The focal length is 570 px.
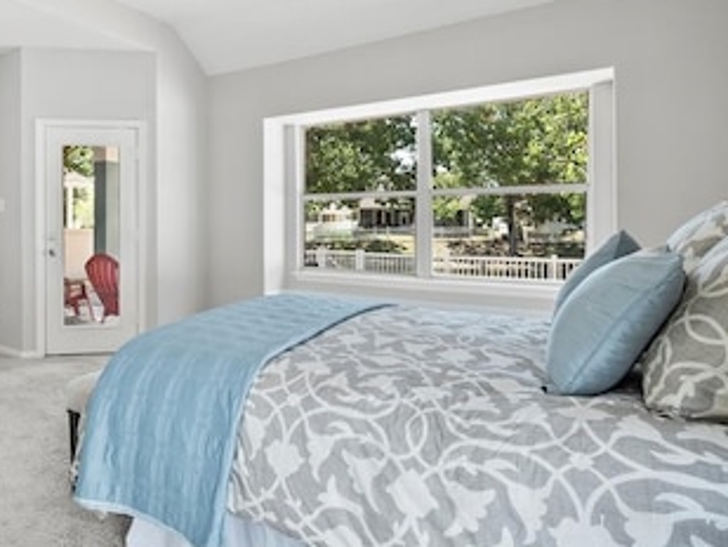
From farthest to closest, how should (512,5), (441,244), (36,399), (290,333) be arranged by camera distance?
1. (441,244)
2. (512,5)
3. (36,399)
4. (290,333)

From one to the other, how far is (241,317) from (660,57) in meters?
2.91

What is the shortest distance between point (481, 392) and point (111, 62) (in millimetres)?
4142

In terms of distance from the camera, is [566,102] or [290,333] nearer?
[290,333]

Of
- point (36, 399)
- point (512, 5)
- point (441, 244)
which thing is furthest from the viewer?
point (441, 244)

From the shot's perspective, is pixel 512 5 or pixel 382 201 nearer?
pixel 512 5

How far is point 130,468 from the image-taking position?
1680mm

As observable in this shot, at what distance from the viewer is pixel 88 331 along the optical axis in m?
4.48

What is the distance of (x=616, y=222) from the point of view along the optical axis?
13.0 ft

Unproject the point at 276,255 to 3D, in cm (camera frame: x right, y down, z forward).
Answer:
(-81, -17, 504)

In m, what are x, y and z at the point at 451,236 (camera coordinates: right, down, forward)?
(0.58, -0.31, 4.71)

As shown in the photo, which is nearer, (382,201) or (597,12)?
(597,12)

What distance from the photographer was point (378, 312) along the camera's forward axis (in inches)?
101

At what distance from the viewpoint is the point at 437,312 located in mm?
2705

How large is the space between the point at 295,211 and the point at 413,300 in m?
1.30

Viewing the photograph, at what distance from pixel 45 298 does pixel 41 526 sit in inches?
113

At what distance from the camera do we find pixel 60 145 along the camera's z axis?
13.9 feet

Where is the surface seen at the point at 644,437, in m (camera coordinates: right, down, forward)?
(0.51, 0.31, 1.34)

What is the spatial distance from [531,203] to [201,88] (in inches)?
114

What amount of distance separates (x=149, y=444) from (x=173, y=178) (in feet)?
11.4

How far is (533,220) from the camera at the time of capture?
4488 mm

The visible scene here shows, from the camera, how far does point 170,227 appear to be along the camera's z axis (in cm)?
470

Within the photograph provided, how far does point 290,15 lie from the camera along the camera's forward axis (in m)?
4.18
